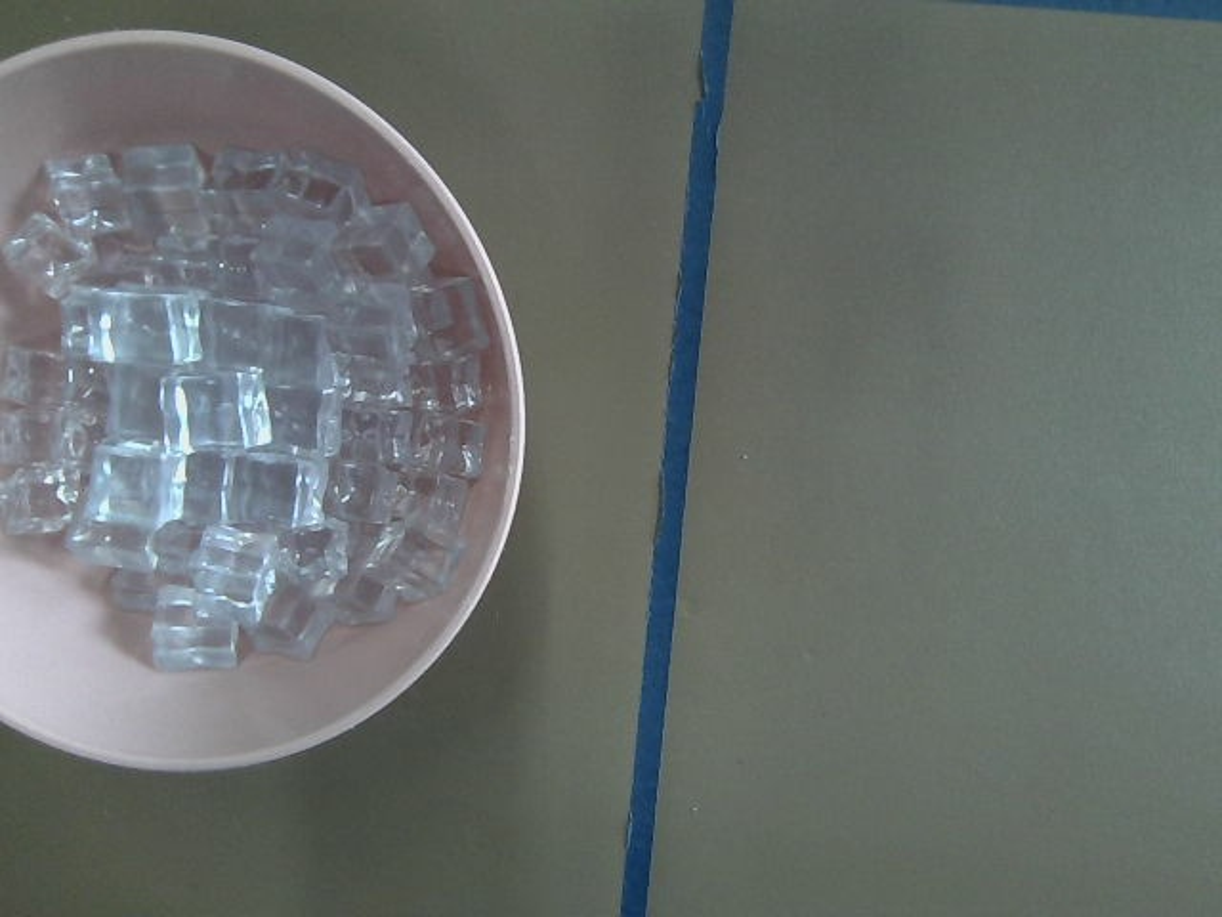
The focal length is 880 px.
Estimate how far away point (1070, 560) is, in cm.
32.7
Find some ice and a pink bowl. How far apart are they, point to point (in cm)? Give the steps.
Ice: pixel (214, 409), depth ≈ 28.2 cm
Pink bowl: pixel (83, 692), depth ≈ 27.3 cm
Gap across the image ≈ 9.5 cm
Depth gap = 28.2 − 27.3 = 0.9 cm
Total distance = √(gap across the image² + depth gap²) = √(9.5² + 0.9²) = 9.5 cm
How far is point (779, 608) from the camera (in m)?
0.335
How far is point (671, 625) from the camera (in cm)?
33.7
